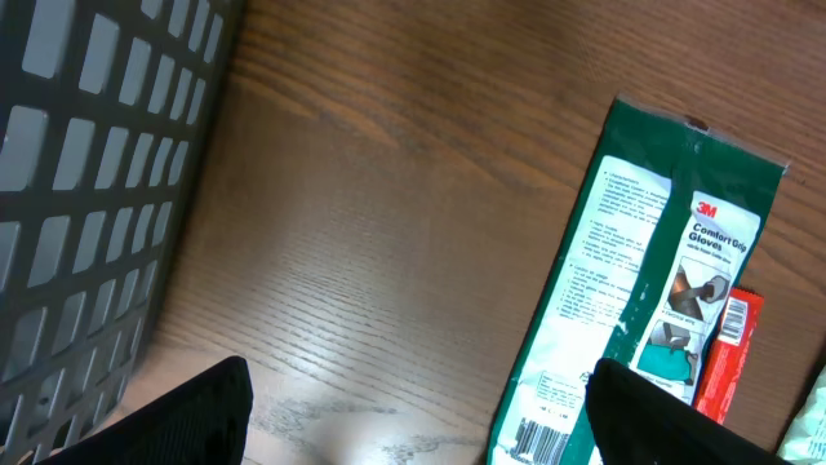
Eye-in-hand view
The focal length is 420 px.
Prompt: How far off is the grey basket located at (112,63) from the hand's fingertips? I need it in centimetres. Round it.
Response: 16 cm.

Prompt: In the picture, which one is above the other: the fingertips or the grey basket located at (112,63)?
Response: The grey basket located at (112,63).

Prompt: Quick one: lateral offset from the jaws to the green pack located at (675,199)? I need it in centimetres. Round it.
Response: 18 cm to the right.

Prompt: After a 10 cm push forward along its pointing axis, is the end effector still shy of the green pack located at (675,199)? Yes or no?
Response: Yes.

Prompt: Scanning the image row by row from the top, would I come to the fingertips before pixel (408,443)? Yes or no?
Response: Yes.

